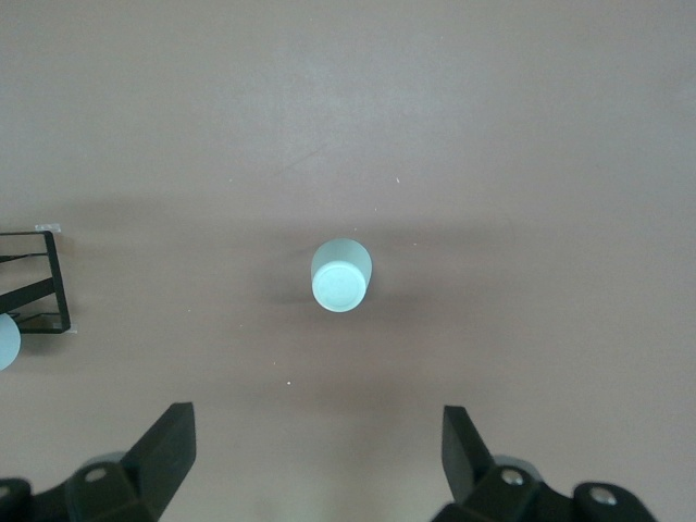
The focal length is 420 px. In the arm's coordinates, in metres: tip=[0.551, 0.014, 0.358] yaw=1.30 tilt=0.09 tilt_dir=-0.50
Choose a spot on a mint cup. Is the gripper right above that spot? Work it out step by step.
Mint cup: pixel (343, 275)
Spot straight below the gripper: (342, 266)
Offset right in the picture ≈ 0.000 m
Offset up in the picture ≈ -0.009 m
Picture right, in the arm's axes = (cos(yaw), sin(yaw)) = (cos(1.30), sin(1.30)) = (0.267, 0.964)
Picture up, in the arm's axes = (-sin(yaw), cos(yaw)) = (-0.964, 0.267)
Move = offset right * picture right + offset up * picture up = 0.000 * (0.267, 0.964) + (-0.009) * (-0.964, 0.267) = (0.009, -0.002) m
Target = tip + move = (0.551, 0.014) + (0.009, -0.002) = (0.560, 0.012) m
Distance to move = sqrt(0.009^2 + (-0.002)^2) = 0.009 m
Lined up (within 0.02 m)? 0.009 < 0.02, so yes
